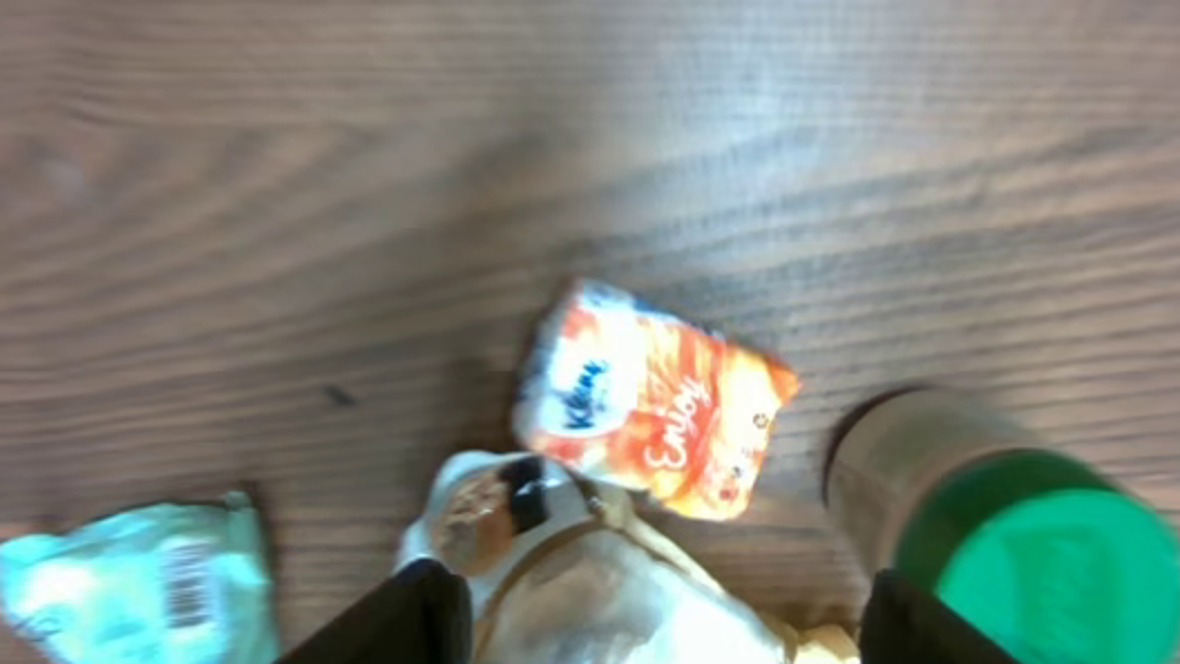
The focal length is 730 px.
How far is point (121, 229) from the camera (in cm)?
21.8
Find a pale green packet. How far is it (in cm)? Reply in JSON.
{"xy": [135, 593], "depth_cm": 21.6}
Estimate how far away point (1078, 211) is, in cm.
23.6
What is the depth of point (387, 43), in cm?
21.2
